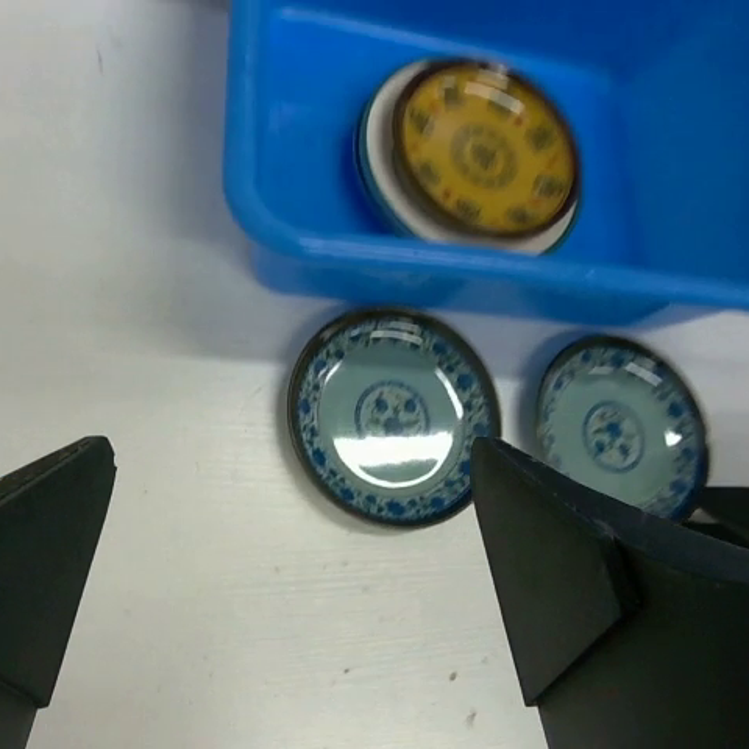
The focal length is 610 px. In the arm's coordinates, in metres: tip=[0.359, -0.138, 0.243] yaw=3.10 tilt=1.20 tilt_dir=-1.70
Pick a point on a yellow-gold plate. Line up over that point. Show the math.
Yellow-gold plate: pixel (484, 147)
Where the gripper would land: (222, 522)
Gap right in the picture ≈ 0.182 m
Gap up in the picture ≈ 0.279 m
Picture right, in the arm's axes = (cos(yaw), sin(yaw)) = (cos(3.10), sin(3.10)) = (-0.999, 0.042)
Picture up, in the arm's axes = (-sin(yaw), cos(yaw)) = (-0.042, -0.999)
Move = gap right × picture right + gap up × picture up = 0.182 × (-0.999, 0.042) + 0.279 × (-0.042, -0.999) = (-0.194, -0.271) m
Target = tip + move = (0.359, -0.138) + (-0.194, -0.271) = (0.165, -0.409) m
Length of the move = √((-0.194)² + (-0.271)²) = 0.333 m
Lined up before the move (within 0.02 m)? 0.333 ≥ 0.02, so no
